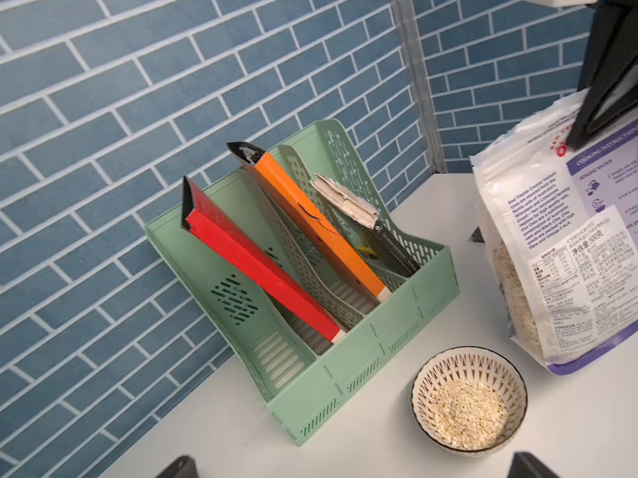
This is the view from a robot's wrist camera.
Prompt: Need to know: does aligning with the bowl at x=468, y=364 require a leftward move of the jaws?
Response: no

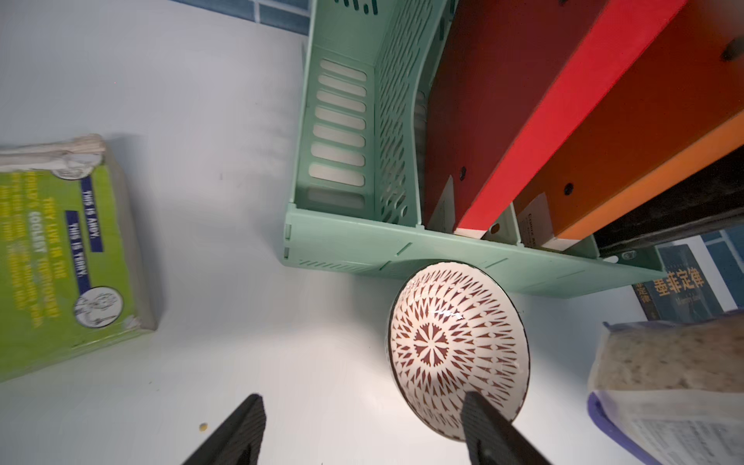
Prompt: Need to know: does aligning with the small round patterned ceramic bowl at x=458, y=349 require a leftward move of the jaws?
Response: no

